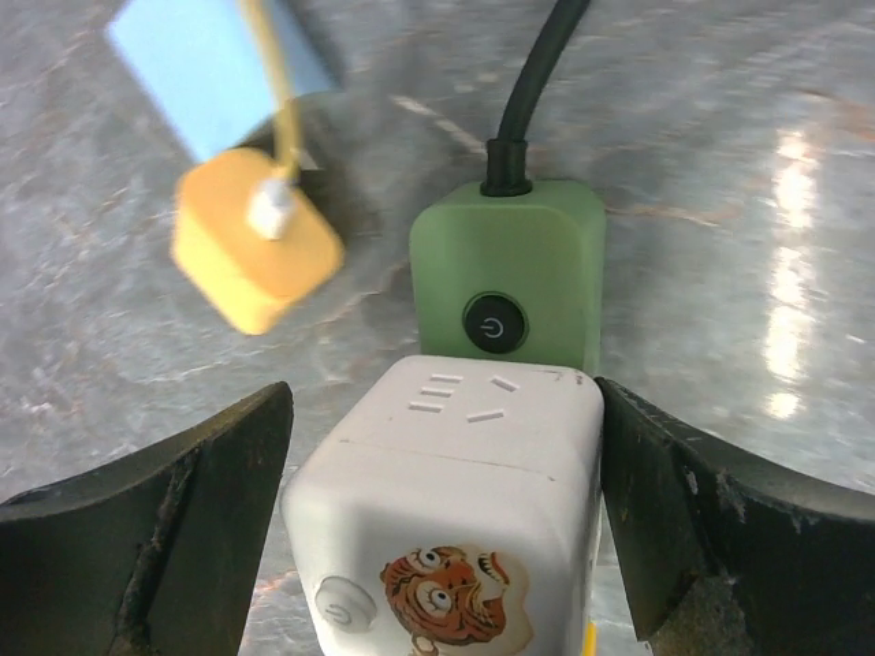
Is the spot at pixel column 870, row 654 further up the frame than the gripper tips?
no
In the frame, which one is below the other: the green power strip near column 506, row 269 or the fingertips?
the fingertips
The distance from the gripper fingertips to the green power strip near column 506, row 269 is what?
42 millimetres
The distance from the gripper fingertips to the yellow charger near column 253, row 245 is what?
64 millimetres
